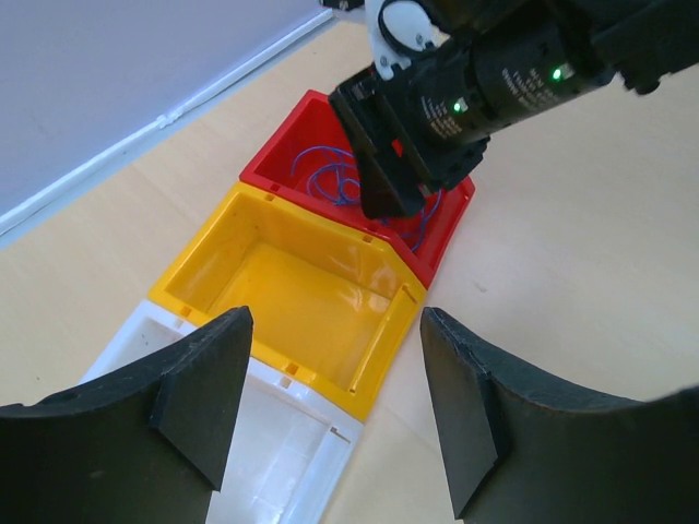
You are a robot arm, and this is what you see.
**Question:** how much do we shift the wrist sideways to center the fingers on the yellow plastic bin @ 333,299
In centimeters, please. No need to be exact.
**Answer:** 1 centimeter to the left

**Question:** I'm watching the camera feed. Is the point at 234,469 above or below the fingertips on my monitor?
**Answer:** below

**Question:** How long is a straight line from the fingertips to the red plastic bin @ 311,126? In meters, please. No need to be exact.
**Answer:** 0.30 meters

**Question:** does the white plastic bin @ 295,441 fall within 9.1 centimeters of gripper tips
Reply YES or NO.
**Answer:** NO

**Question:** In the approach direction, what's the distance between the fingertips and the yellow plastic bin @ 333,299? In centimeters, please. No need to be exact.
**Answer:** 14 centimeters

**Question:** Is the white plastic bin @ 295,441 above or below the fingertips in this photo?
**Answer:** below

